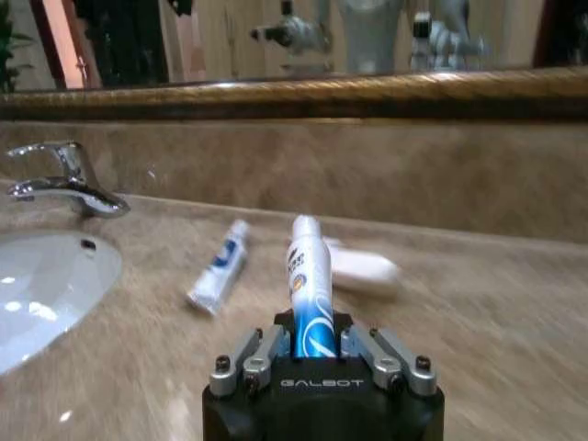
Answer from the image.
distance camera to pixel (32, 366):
0.323 m.
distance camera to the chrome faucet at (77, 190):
0.577 m.
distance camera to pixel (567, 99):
0.342 m.
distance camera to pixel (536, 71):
0.345 m.
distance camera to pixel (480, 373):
0.277 m.
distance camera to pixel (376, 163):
0.454 m.
